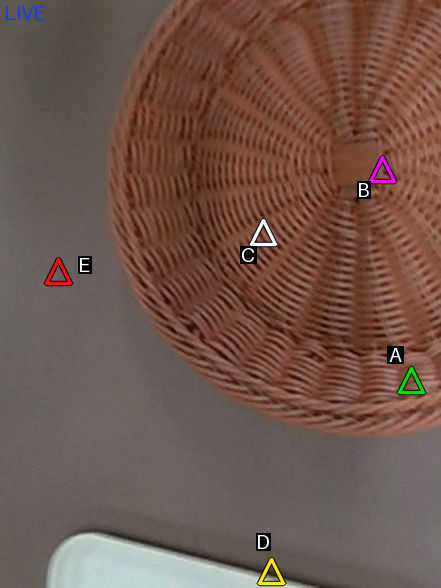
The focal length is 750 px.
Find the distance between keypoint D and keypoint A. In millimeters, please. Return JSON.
{"value_mm": 160}
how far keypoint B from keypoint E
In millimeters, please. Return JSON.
{"value_mm": 239}
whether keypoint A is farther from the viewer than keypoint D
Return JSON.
{"value": false}
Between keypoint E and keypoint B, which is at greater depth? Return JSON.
{"value": "keypoint E"}
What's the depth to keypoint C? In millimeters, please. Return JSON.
{"value_mm": 464}
